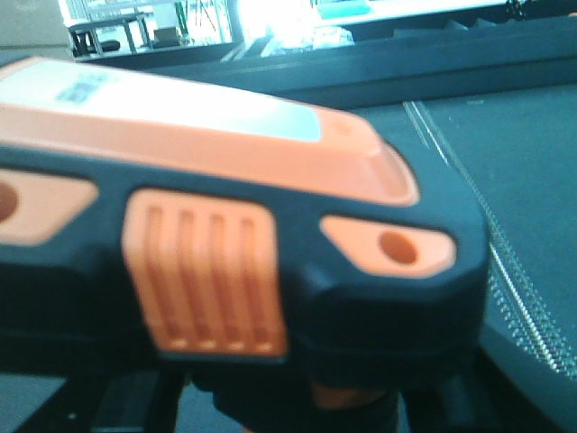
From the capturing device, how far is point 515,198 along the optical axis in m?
0.405

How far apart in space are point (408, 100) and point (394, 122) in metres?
0.094

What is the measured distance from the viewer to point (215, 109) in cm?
8.1

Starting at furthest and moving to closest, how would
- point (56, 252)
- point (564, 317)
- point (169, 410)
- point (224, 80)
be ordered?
1. point (224, 80)
2. point (564, 317)
3. point (169, 410)
4. point (56, 252)

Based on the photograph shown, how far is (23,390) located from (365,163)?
0.296 meters

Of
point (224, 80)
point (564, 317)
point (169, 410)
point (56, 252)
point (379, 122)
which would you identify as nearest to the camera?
point (56, 252)

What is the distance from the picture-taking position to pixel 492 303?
0.980 feet

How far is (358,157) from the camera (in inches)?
2.96

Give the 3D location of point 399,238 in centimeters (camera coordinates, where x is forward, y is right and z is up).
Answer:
(6.4, 1.6, -0.5)

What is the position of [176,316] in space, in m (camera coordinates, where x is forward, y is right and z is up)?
(0.062, -0.015, -0.016)

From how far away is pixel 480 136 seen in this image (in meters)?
0.533

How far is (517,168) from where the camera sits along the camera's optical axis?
1.490 ft

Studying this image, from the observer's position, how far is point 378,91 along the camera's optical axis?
2.216 feet

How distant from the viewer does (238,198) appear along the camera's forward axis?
64mm

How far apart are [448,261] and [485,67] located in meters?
0.679

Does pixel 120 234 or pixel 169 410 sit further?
pixel 169 410

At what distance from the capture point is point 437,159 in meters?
0.083

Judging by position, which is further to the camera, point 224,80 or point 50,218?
point 224,80

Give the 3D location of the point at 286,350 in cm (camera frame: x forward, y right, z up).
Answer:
(7.0, 0.0, -2.3)

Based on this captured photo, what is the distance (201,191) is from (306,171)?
0.017 meters

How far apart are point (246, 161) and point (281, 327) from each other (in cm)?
2.5

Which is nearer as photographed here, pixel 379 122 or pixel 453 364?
pixel 453 364

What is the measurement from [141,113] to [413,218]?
0.151 feet
